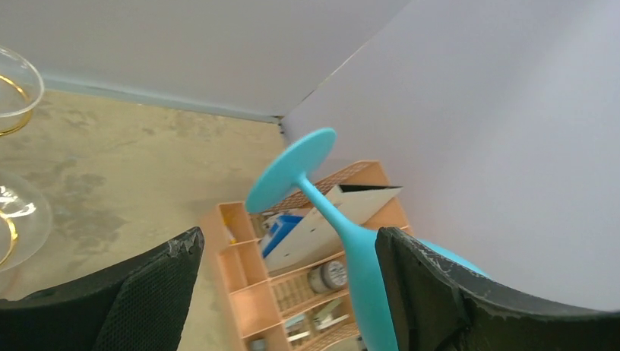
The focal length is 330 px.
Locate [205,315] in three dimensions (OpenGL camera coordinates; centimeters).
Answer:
(-19.3, -25.8, -59.8)

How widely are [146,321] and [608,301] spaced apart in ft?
2.412

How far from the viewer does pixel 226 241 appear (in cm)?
60.4

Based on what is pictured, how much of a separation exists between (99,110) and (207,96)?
9.81 inches

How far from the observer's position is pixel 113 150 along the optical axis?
62.5cm

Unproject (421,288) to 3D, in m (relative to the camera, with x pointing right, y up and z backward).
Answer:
(0.036, -0.037, -0.105)

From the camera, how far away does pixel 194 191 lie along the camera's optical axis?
707 mm

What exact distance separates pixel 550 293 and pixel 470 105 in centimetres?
39.9

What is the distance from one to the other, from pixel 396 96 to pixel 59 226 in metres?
0.736

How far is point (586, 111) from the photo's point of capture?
0.566 m

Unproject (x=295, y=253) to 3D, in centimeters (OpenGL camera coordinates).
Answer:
(-2.9, -15.8, -66.3)

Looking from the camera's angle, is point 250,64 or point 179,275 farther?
point 250,64

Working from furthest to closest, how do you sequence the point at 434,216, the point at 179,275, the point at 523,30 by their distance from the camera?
1. the point at 434,216
2. the point at 523,30
3. the point at 179,275

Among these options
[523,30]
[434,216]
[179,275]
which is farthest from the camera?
[434,216]

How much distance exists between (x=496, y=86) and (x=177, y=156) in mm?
691

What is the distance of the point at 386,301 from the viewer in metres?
0.163

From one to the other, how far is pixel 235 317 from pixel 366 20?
718 millimetres

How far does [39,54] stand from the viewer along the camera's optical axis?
557mm

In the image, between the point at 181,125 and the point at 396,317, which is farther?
the point at 181,125

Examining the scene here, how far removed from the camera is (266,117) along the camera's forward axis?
1.011 meters

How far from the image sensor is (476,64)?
0.690 meters

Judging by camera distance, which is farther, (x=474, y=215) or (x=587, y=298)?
(x=474, y=215)

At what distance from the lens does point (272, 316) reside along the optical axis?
615mm
